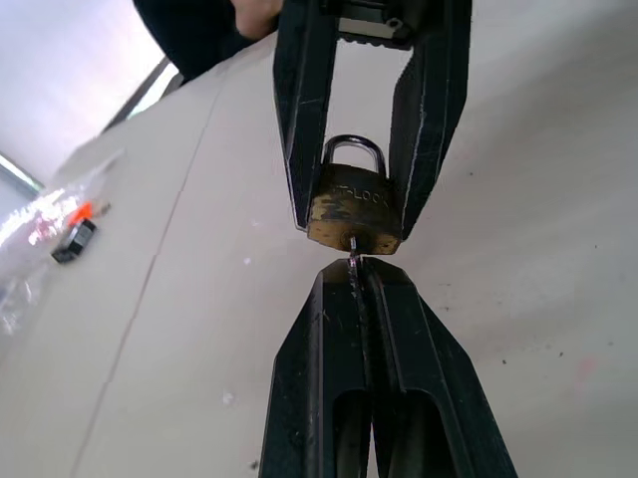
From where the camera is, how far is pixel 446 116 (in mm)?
92

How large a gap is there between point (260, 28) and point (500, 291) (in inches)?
22.71

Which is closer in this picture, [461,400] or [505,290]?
[461,400]

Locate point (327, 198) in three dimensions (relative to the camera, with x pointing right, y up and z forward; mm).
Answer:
(2, 10, 98)

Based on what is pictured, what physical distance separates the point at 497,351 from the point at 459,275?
3.7 cm

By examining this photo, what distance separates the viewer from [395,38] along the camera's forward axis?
112 mm

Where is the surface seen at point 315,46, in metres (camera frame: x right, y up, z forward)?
(-0.001, 0.046, 0.093)

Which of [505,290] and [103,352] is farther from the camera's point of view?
[103,352]

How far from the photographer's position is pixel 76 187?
1.825 ft

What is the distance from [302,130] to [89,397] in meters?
0.232

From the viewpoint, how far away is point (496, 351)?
141 millimetres

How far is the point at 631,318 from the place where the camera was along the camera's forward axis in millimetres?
128

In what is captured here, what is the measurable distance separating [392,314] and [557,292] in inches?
4.25

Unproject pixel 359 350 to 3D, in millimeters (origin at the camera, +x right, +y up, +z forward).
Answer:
(7, -18, 64)

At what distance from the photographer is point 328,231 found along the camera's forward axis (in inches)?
3.81

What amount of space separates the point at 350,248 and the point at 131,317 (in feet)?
0.741

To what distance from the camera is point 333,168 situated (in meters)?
0.105

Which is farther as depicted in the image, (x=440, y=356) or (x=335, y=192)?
(x=335, y=192)

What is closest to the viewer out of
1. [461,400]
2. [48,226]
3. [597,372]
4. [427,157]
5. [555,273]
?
[461,400]

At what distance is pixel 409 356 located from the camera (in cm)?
6.2

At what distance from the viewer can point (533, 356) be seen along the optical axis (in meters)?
0.135

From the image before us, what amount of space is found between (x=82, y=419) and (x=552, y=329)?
25.0cm

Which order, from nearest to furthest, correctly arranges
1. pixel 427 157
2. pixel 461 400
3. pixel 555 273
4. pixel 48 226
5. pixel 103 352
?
pixel 461 400
pixel 427 157
pixel 555 273
pixel 103 352
pixel 48 226
